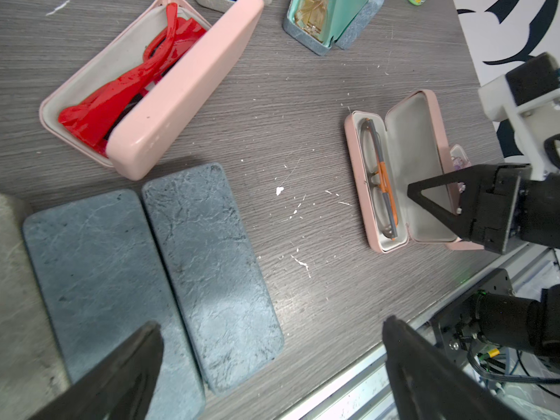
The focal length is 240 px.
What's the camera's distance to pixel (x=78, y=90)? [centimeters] Estimated at 18.1 centimeters.
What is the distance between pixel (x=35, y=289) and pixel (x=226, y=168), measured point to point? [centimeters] Around 15.8 centimeters, point to point.
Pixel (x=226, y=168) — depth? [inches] Somewhere near 9.1 inches.
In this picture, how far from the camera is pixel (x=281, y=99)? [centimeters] Somewhere near 27.3 centimeters.
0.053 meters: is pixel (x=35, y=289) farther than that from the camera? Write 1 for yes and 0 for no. 1
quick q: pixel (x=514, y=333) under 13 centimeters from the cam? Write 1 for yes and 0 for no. 0
